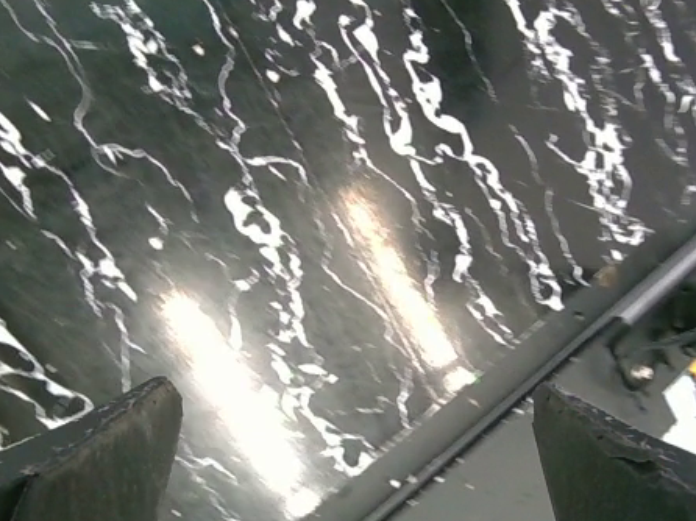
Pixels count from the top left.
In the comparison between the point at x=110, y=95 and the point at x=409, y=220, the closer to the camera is the point at x=110, y=95.
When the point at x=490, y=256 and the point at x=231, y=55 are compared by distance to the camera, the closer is the point at x=231, y=55.
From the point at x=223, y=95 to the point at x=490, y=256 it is 22.8cm.
